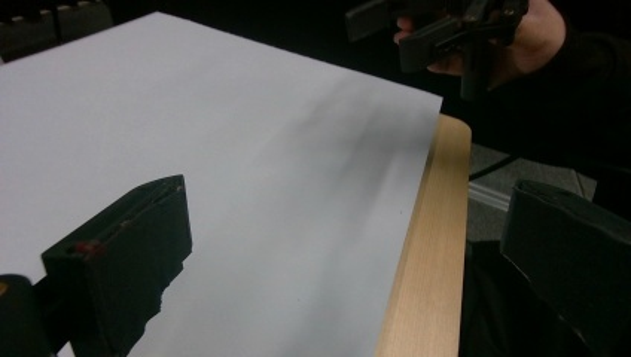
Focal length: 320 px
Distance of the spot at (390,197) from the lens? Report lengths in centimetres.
31.3cm.
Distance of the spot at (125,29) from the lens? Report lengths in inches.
19.7in.
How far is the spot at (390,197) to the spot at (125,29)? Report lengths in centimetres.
48.5cm.
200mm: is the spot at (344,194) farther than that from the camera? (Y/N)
Y.
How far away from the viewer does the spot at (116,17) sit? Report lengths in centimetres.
128.1cm.
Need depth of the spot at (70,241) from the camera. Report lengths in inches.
2.2in.
